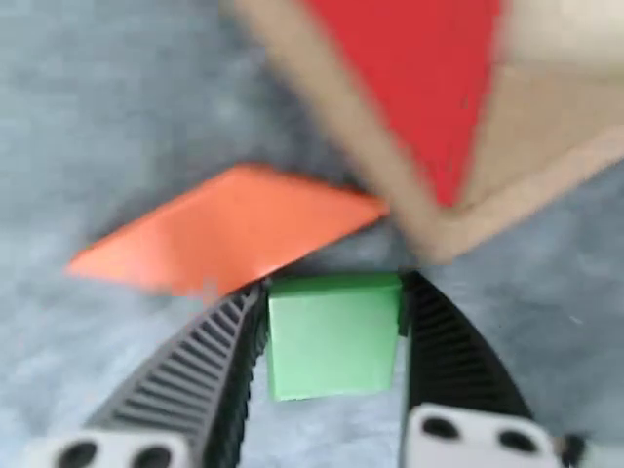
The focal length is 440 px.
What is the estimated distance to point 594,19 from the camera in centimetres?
9.1

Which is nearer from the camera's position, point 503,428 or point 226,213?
point 503,428

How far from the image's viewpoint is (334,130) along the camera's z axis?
0.09 meters

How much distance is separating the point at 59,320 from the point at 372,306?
0.09 metres

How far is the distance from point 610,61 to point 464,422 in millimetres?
81

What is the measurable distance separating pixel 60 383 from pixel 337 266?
0.09 metres

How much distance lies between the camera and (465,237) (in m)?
0.10

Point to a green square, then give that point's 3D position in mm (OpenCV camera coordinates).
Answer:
(333, 336), at (6, 27, 118)

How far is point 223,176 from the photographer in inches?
3.89

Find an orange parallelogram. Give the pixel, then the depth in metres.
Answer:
(229, 229), 0.103 metres

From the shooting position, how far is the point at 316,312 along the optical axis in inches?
4.50

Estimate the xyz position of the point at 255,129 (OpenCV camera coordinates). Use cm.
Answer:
(-1.3, -2.4, 10.0)

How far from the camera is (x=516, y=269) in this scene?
121 millimetres

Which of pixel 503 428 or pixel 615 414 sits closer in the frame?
pixel 503 428

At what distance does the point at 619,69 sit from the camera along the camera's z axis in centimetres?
9.4

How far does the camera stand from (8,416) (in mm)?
141

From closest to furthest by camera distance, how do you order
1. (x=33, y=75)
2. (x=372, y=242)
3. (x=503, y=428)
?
(x=503, y=428), (x=33, y=75), (x=372, y=242)

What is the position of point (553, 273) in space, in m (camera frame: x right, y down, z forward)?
(0.067, 0.010, 0.122)

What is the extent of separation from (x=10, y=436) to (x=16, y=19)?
0.13 m
